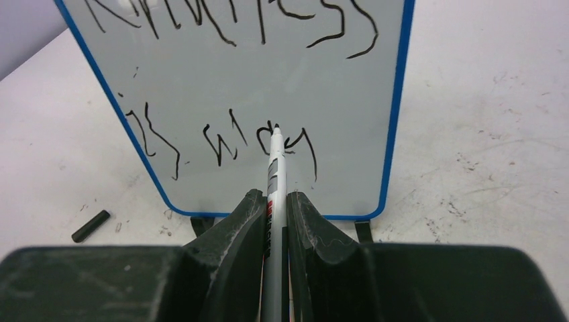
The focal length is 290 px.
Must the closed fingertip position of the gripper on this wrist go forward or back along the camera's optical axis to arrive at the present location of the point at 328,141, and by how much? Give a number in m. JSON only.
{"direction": "forward", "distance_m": 0.069}

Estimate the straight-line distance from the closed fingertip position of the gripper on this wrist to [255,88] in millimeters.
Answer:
85

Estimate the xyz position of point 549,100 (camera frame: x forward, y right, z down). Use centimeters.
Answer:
(32.9, 30.6, -6.9)

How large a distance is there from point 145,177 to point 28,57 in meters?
0.44

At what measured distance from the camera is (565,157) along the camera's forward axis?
0.29 metres

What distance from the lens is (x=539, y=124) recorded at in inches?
12.41

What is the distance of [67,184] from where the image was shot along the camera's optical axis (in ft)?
1.21

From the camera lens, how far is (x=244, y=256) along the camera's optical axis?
0.07 metres

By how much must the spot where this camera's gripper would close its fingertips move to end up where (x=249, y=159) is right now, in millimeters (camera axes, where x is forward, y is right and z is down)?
(91, -24, -19)

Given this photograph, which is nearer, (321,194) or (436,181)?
(321,194)

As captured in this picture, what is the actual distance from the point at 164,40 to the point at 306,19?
9.2cm

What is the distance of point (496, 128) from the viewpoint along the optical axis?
32.0cm

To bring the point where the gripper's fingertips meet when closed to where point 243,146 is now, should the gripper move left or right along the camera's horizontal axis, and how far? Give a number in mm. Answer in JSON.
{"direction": "left", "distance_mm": 28}

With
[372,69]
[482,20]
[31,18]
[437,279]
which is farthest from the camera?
[31,18]

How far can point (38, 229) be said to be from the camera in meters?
0.34

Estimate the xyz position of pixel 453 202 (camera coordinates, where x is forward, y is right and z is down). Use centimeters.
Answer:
(28.3, 16.8, 4.1)

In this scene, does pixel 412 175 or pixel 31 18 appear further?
pixel 31 18

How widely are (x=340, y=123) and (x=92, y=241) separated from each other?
0.30 metres

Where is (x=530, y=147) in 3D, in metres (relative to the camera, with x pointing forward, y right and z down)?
(0.302, 0.261, -0.014)

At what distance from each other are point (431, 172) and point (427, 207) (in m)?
0.04

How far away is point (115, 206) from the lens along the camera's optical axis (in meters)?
0.34

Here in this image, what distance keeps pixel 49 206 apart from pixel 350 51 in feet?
1.29

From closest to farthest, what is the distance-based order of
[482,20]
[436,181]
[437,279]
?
[437,279] < [436,181] < [482,20]

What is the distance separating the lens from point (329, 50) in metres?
0.18

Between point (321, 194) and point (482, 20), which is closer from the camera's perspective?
point (321, 194)

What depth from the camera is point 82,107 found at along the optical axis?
0.45 m

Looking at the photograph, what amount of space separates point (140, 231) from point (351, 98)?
0.27 m
